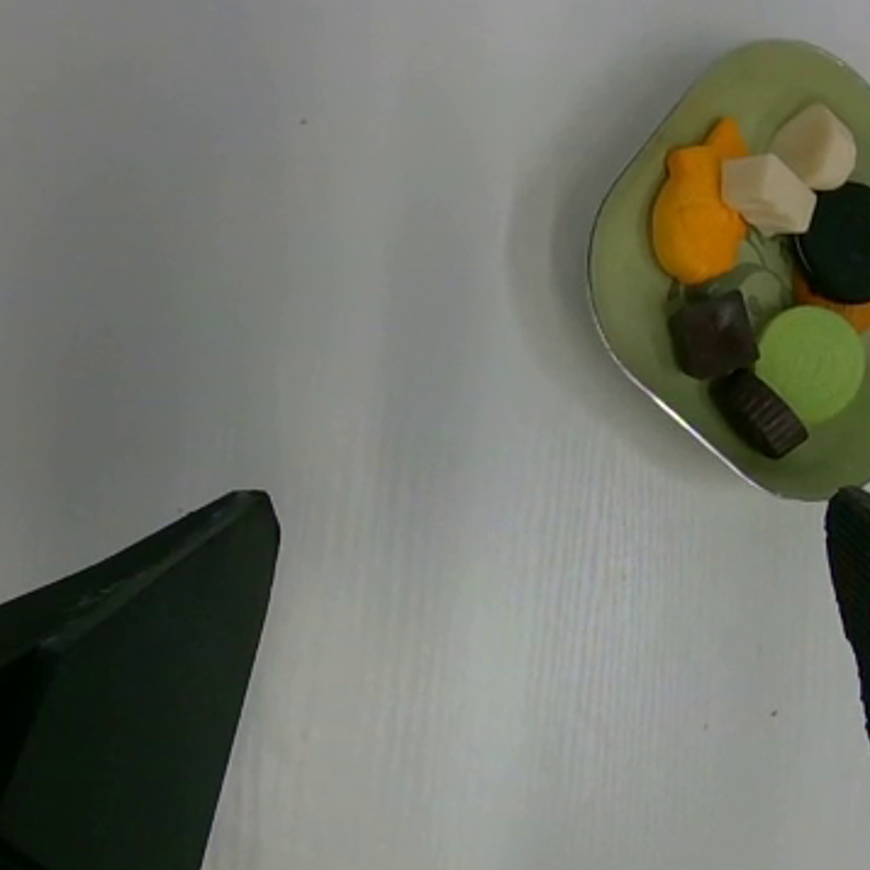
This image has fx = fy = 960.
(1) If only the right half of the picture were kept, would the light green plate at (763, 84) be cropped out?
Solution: No
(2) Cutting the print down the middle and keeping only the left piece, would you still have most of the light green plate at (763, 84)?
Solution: No
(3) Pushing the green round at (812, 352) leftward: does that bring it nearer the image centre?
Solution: Yes
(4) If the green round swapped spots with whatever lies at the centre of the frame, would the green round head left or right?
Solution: Left
